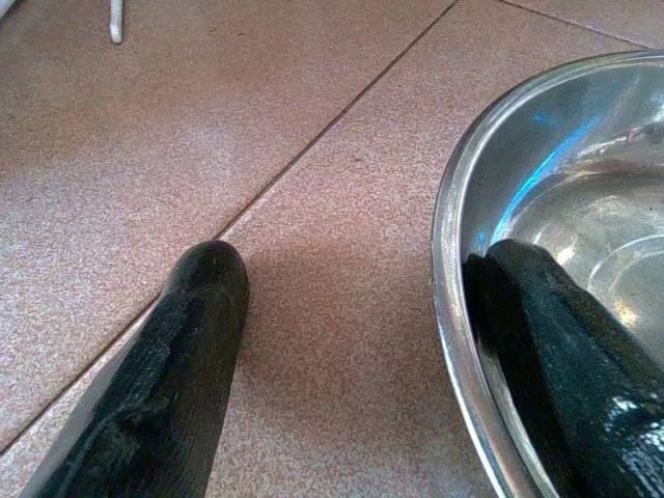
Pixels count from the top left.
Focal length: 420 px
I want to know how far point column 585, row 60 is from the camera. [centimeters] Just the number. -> 11.6
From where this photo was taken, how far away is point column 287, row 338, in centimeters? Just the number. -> 10.7
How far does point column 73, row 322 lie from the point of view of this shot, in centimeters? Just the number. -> 10.8
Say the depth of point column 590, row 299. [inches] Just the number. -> 2.7
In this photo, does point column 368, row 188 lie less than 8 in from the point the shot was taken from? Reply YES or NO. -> YES
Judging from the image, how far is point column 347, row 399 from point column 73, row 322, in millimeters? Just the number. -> 74
